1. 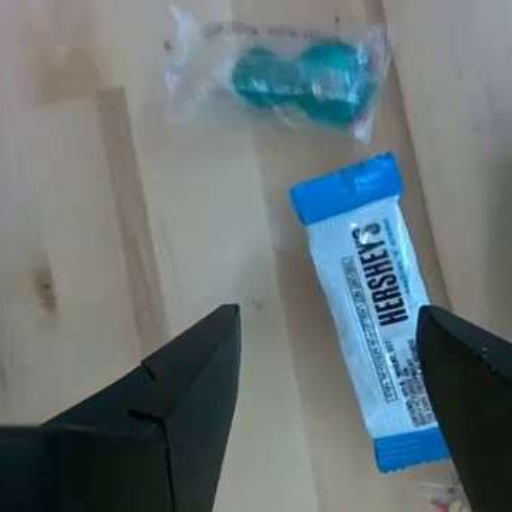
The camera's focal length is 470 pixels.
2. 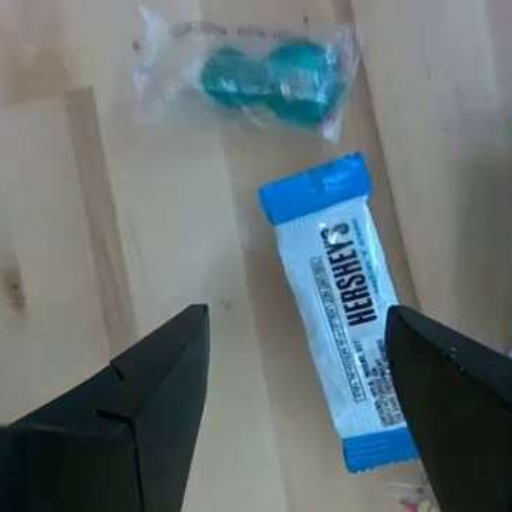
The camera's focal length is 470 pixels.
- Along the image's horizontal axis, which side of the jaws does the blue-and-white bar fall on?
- Right
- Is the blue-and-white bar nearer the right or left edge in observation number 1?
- Right
